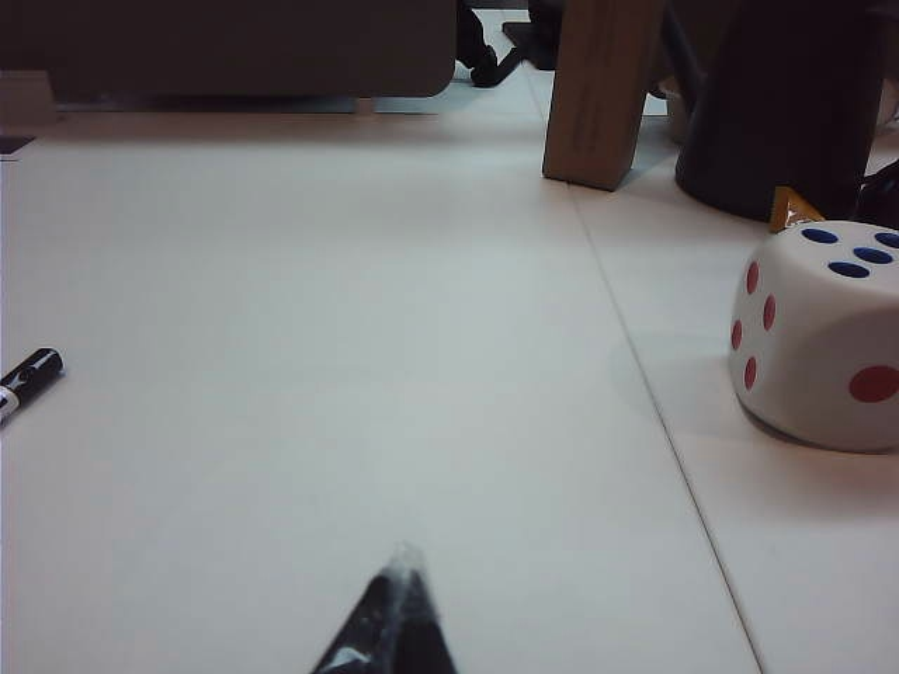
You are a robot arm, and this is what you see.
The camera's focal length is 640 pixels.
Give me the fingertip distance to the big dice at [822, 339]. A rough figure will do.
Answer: 24 centimetres in a straight line.
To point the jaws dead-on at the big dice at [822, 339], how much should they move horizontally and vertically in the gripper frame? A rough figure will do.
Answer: It's 16 centimetres to the right and 6 centimetres down.
